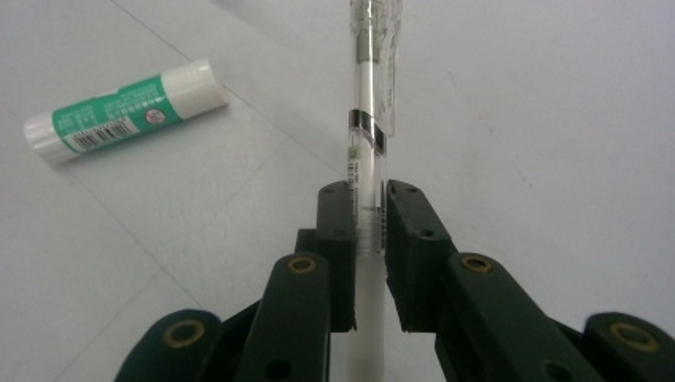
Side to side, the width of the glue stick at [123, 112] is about 2.4 centimeters.
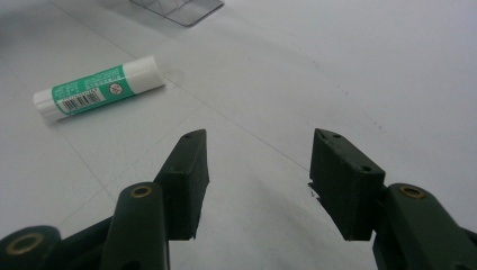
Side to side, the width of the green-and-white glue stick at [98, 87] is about 2.5 centimeters.
